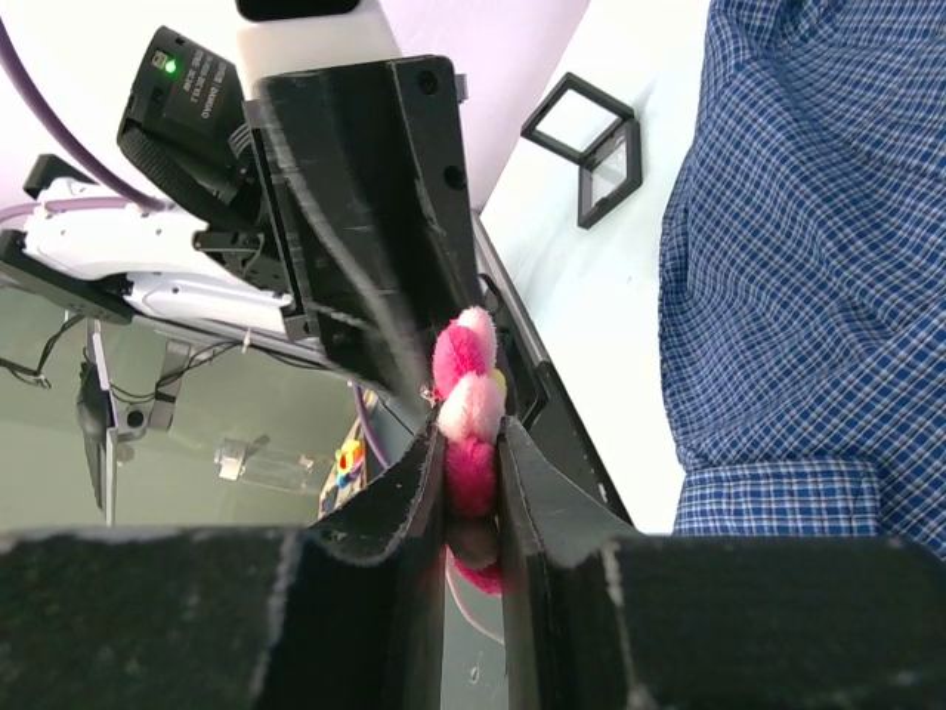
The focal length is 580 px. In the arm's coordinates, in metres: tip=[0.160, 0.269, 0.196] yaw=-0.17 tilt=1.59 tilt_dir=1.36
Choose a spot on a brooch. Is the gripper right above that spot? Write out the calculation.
Brooch: at (466, 392)
Spot straight below the gripper: (887, 559)
Gap right in the image ≈ 0.022 m, ignoring height (the point only appears left of the landing spot because of the viewpoint)
Gap up in the image ≈ -0.011 m, ignoring height (the point only appears above the landing spot because of the viewpoint)
Image right, in the arm's axes = (cos(yaw), sin(yaw)) = (cos(-0.17), sin(-0.17)) = (0.986, -0.169)
Image up, in the arm's axes = (-sin(yaw), cos(yaw)) = (0.169, 0.986)
Move = gap right × image right + gap up × image up = 0.022 × (0.986, -0.169) + (-0.011) × (0.169, 0.986) = (0.020, -0.015) m
Goal = tip + move = (0.160, 0.269) + (0.020, -0.015) = (0.180, 0.254) m
Distance to move = √(0.020² + (-0.015)²) = 0.025 m
Lined up (within 0.02 m)? 0.025 ≥ 0.02, so no
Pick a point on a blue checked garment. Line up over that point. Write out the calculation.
Blue checked garment: at (813, 266)
Spot straight below the gripper: (887, 559)
Gap right in the image ≈ 0.033 m, ignoring height (the point only appears left of the landing spot because of the viewpoint)
Gap up in the image ≈ 0.131 m
Image right, in the arm's axes = (cos(yaw), sin(yaw)) = (cos(-0.17), sin(-0.17)) = (0.986, -0.169)
Image up, in the arm's axes = (-sin(yaw), cos(yaw)) = (0.169, 0.986)
Move = gap right × image right + gap up × image up = 0.033 × (0.986, -0.169) + 0.131 × (0.169, 0.986) = (0.055, 0.124) m
Goal = tip + move = (0.160, 0.269) + (0.055, 0.124) = (0.215, 0.393) m
Distance to move = √(0.055² + 0.124²) = 0.136 m
Lined up to begin with (within 0.02 m)? 0.136 ≥ 0.02, so no
